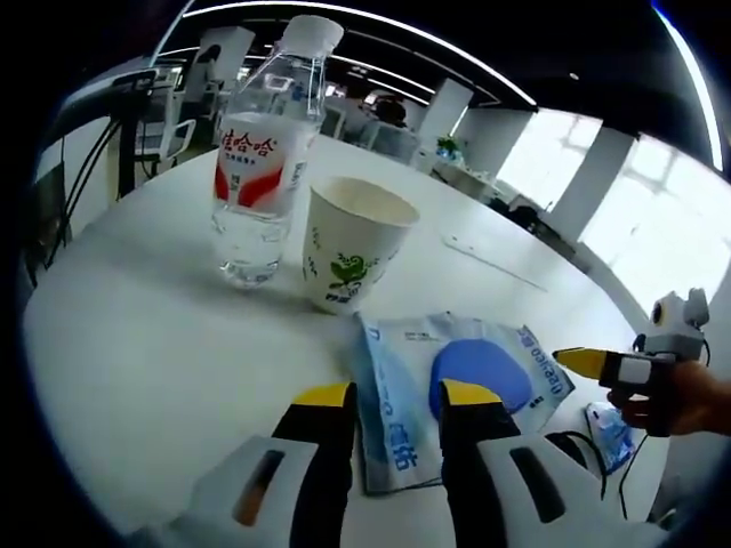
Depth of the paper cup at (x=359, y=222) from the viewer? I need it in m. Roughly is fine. 0.12 meters
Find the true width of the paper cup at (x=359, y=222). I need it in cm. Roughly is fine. 6 centimeters
